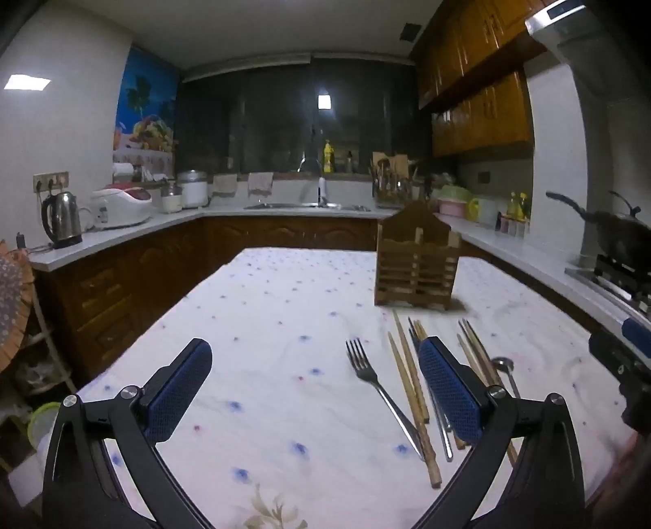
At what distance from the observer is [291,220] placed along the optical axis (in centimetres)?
148.0

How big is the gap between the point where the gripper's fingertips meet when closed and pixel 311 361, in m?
0.17

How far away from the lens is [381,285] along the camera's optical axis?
420 millimetres

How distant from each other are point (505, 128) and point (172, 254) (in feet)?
6.10

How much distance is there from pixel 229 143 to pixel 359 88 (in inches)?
50.85

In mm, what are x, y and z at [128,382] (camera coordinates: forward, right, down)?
(205, -209, 130)

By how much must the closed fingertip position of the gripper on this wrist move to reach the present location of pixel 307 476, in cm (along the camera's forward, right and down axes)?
(1.1, -0.4, 12.3)

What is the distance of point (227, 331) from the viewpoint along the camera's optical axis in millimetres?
336

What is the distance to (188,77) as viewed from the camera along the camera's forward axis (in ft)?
5.83

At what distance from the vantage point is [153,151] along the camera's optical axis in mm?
1693

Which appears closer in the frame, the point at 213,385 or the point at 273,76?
the point at 213,385

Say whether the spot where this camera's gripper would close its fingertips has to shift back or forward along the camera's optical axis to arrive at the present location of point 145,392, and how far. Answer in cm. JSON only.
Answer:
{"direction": "back", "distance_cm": 6.9}

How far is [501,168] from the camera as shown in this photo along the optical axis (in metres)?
1.25

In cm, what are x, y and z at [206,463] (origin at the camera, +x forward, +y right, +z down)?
(14.0, -8.5, 15.6)

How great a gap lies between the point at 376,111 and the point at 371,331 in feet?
7.06

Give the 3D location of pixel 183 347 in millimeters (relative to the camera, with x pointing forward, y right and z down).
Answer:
(288, -171, 105)

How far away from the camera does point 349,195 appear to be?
191.0 cm

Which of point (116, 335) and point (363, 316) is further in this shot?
point (116, 335)

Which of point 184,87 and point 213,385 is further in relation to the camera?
point 184,87

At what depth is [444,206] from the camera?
5.489ft

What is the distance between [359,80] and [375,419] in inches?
96.09

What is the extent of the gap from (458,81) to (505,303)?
4.613 ft

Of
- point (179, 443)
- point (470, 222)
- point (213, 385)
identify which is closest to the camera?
point (179, 443)

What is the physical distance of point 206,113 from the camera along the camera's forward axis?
1955mm

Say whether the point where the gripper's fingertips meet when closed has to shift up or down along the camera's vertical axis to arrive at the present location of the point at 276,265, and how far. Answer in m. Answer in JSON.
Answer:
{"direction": "up", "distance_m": 0.040}

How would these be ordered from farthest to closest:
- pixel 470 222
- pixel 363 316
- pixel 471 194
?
pixel 471 194
pixel 470 222
pixel 363 316

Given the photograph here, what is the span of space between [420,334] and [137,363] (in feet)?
1.26
